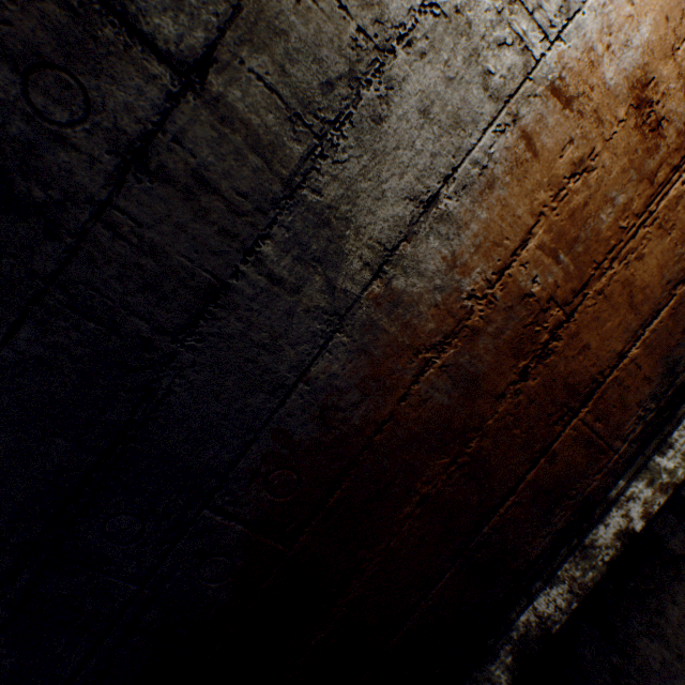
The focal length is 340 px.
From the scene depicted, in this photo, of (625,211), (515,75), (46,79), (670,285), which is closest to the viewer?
(46,79)

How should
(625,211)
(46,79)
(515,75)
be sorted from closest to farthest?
1. (46,79)
2. (515,75)
3. (625,211)

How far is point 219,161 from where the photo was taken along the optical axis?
2.87ft

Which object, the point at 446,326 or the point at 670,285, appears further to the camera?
the point at 670,285

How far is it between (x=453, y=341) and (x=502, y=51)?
85 centimetres

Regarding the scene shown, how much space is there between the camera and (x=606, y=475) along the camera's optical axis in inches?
57.5

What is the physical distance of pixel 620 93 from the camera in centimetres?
108

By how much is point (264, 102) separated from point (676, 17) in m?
1.32

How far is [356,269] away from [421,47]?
2.00 ft

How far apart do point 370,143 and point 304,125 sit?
0.19 metres

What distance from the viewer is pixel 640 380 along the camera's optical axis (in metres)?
1.38

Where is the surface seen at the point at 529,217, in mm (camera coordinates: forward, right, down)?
(1108, 604, -404)

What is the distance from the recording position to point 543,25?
981 mm

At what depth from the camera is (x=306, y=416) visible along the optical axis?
3.59ft

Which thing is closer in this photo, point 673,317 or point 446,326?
point 446,326

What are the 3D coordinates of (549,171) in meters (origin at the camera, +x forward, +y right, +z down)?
(1.09, 0.66, -0.54)

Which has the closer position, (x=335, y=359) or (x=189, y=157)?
(x=189, y=157)

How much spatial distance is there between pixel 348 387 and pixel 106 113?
3.04ft

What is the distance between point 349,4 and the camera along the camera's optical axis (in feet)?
2.82

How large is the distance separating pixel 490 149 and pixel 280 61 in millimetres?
635

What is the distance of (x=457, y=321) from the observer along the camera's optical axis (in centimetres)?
114

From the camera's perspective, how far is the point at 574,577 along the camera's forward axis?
4.86 ft

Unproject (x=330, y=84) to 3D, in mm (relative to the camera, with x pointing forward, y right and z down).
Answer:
(895, -32, -675)
